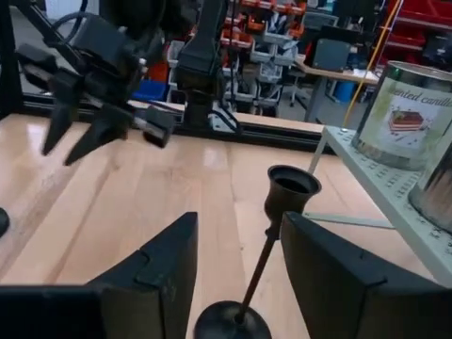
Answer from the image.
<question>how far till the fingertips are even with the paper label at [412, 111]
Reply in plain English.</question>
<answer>17.4 cm ahead.</answer>
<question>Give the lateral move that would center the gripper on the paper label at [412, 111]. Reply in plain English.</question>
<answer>Close to 17.1 cm right.</answer>
